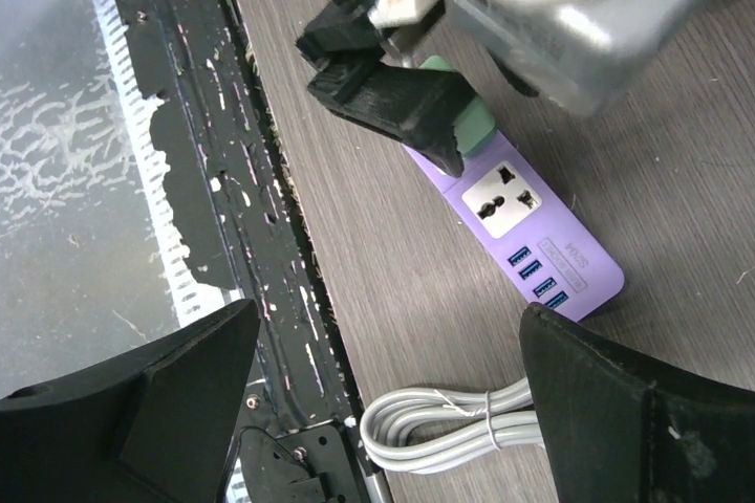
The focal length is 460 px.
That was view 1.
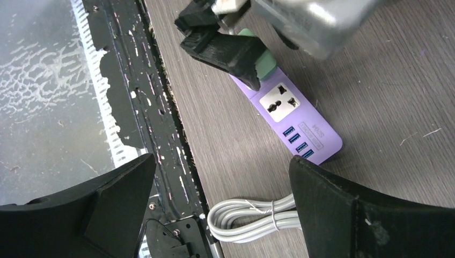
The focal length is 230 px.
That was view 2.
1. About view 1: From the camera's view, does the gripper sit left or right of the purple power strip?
Left
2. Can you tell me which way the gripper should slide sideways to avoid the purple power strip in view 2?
Left
